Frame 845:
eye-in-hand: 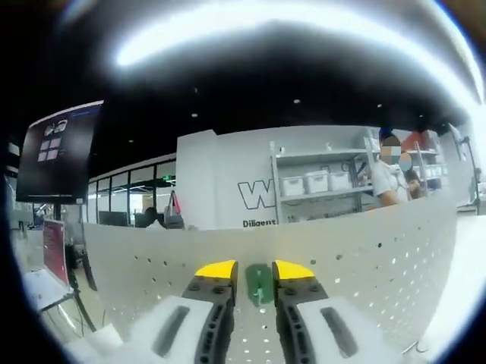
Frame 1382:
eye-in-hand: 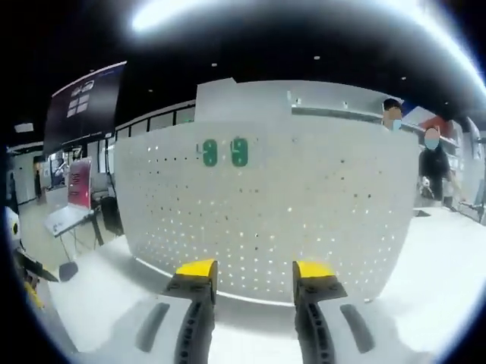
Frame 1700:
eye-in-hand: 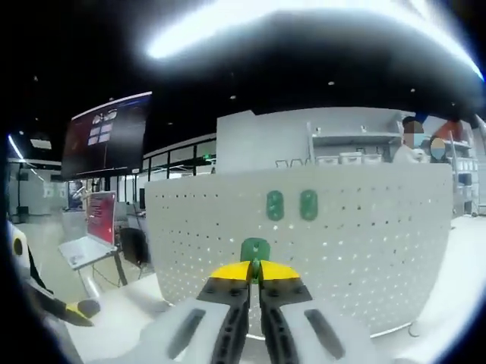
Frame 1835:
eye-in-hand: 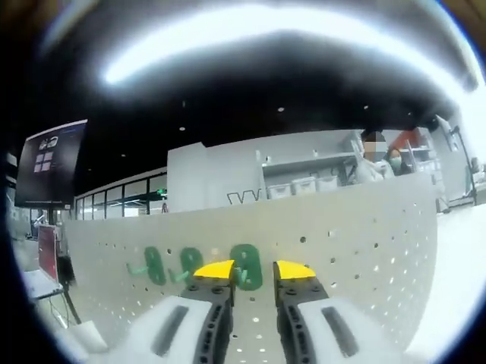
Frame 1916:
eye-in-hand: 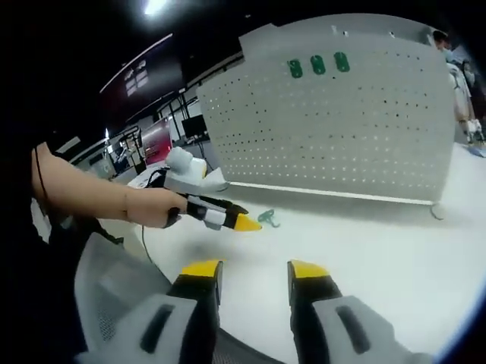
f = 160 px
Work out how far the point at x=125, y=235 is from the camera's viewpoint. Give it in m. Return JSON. {"estimate_m": 0.44}
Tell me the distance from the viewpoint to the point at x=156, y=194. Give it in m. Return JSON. {"estimate_m": 0.22}
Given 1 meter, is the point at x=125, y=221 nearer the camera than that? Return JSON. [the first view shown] {"estimate": false}
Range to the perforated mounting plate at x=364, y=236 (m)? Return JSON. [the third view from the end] {"estimate_m": 0.19}
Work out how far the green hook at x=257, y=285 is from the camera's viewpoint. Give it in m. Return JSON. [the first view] {"estimate_m": 0.13}
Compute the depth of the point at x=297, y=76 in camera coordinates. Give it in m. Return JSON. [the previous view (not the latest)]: {"estimate_m": 1.74}
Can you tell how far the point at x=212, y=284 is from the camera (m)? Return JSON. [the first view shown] {"estimate_m": 0.07}
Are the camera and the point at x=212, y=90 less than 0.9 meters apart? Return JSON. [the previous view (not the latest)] {"estimate": false}
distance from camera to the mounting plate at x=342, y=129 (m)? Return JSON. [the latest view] {"estimate_m": 0.29}
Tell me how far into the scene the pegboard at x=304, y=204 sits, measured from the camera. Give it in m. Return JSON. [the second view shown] {"estimate_m": 0.23}
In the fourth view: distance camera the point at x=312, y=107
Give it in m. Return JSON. {"estimate_m": 2.34}
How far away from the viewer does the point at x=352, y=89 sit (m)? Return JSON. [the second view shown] {"estimate_m": 2.14}
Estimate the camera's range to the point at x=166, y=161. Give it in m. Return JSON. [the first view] {"estimate_m": 3.45}
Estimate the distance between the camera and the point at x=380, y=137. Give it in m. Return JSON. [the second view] {"estimate_m": 0.18}
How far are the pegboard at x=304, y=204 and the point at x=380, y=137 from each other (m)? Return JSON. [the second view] {"estimate_m": 0.17}
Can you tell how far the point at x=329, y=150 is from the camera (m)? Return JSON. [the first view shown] {"estimate_m": 2.07}
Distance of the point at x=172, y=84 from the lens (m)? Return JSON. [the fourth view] {"estimate_m": 1.56}
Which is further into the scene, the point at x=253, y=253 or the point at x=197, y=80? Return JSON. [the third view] {"estimate": "point at x=197, y=80"}
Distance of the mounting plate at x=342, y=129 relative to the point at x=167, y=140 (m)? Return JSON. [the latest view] {"estimate_m": 0.76}
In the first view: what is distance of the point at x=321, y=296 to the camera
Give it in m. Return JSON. {"estimate_m": 0.06}
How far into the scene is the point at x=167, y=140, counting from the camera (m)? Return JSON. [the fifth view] {"estimate_m": 0.71}
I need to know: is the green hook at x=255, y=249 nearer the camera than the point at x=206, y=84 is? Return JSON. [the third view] {"estimate": true}
